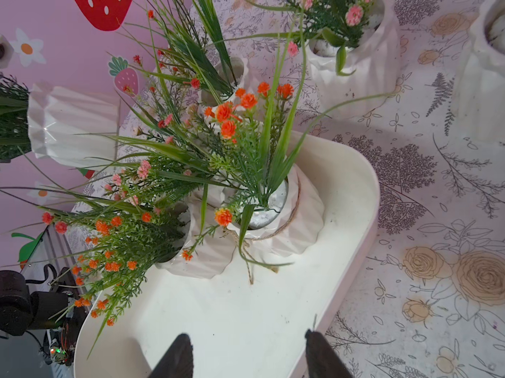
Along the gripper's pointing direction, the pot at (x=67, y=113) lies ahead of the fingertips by 0.19 metres.
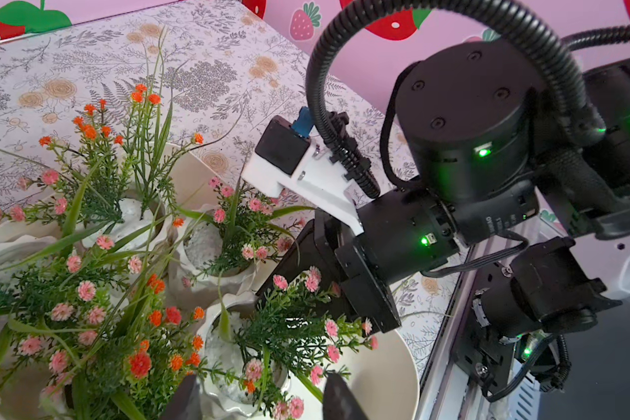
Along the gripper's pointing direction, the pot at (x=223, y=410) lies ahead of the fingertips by 0.07 metres.
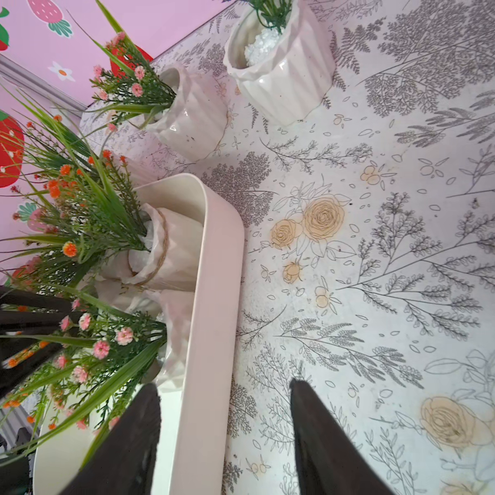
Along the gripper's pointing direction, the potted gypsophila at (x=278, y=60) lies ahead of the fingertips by 0.23 metres.
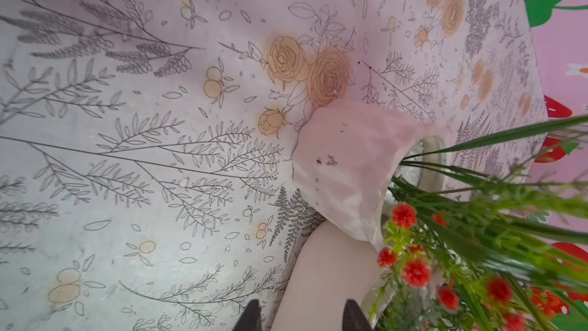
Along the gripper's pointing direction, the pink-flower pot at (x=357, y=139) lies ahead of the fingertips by 0.08 metres.
